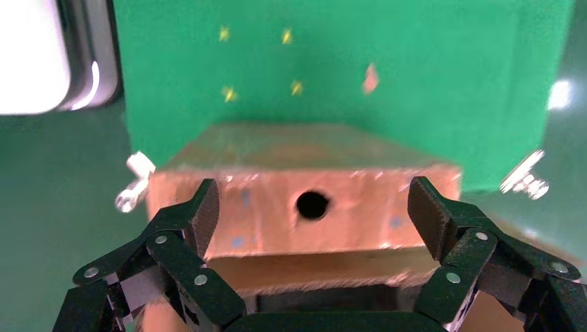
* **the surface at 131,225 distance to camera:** 42 cm.
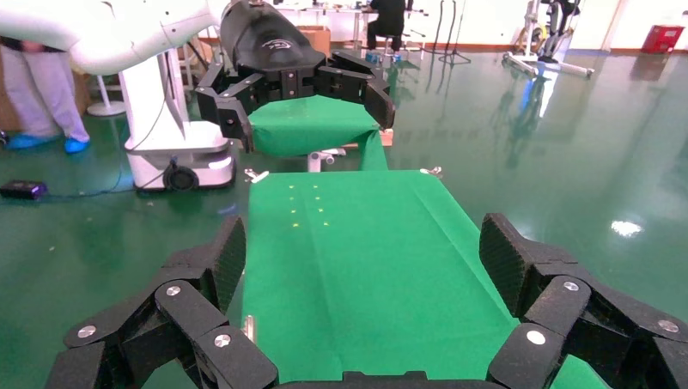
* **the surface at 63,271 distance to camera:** 145 cm.
